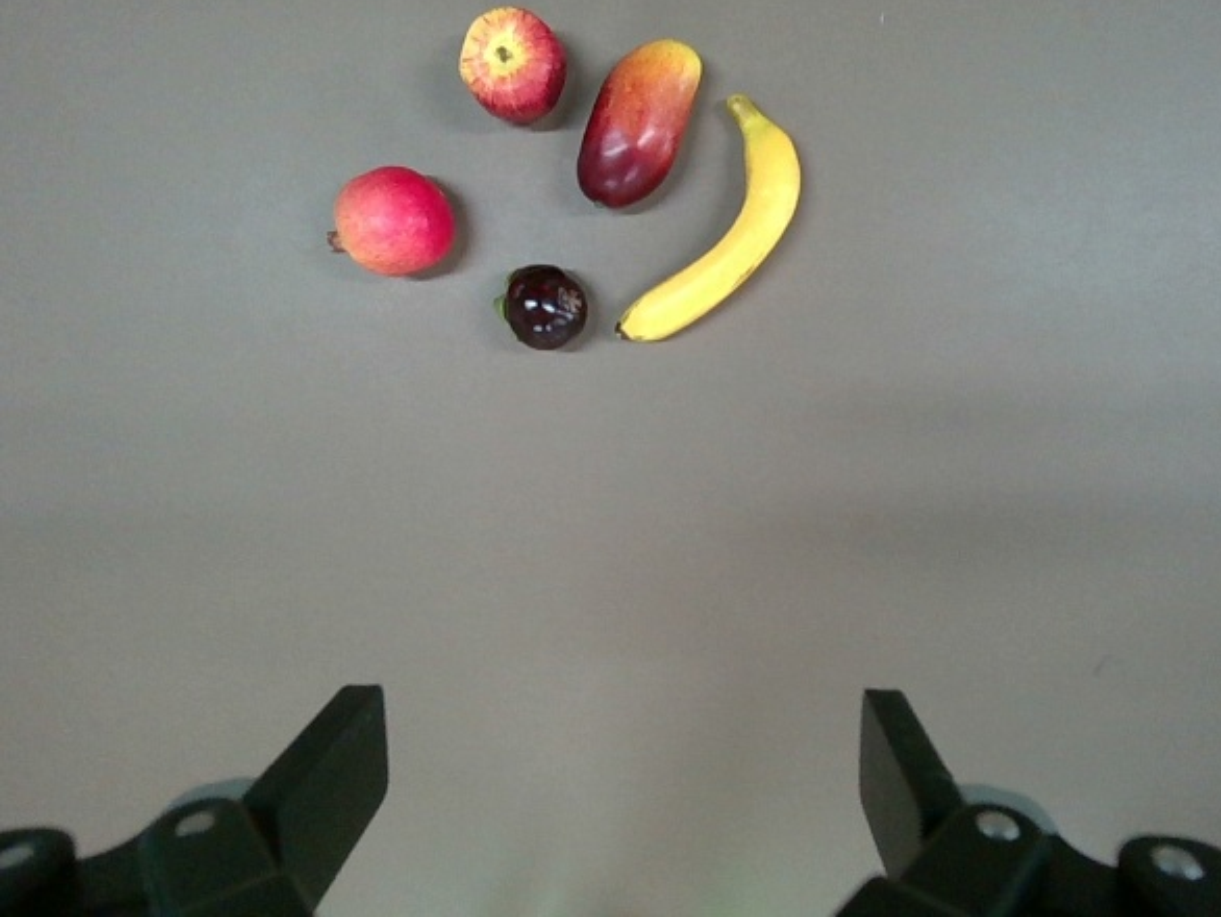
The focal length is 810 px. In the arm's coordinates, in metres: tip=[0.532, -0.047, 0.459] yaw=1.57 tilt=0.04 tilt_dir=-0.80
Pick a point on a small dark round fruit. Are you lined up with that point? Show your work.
Small dark round fruit: pixel (544, 303)
Where the gripper would land: (676, 438)
Offset right in the image: about -0.088 m
Offset up in the image: about 0.104 m
Image right, in the arm's axes = (cos(yaw), sin(yaw)) = (cos(1.57), sin(1.57)) = (0.001, 1.000)
Image up, in the arm's axes = (-sin(yaw), cos(yaw)) = (-1.000, 0.001)
Move = offset right * image right + offset up * image up = -0.088 * (0.001, 1.000) + 0.104 * (-1.000, 0.001) = (-0.104, -0.088) m
Goal = tip + move = (0.532, -0.047) + (-0.104, -0.088) = (0.428, -0.135) m
Length of the move = sqrt((-0.104)^2 + (-0.088)^2) = 0.136 m
Lined up (within 0.02 m)? 0.136 >= 0.02, so no
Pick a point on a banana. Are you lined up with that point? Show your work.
Banana: pixel (701, 286)
Where the gripper would land: (676, 438)
Offset right in the image: about 0.021 m
Offset up in the image: about 0.113 m
Image right, in the arm's axes = (cos(yaw), sin(yaw)) = (cos(1.57), sin(1.57)) = (0.001, 1.000)
Image up, in the arm's axes = (-sin(yaw), cos(yaw)) = (-1.000, 0.001)
Move = offset right * image right + offset up * image up = 0.021 * (0.001, 1.000) + 0.113 * (-1.000, 0.001) = (-0.113, 0.021) m
Goal = tip + move = (0.532, -0.047) + (-0.113, 0.021) = (0.419, -0.026) m
Length of the move = sqrt((-0.113)^2 + 0.021^2) = 0.115 m
Lined up (within 0.02 m)? 0.115 >= 0.02, so no
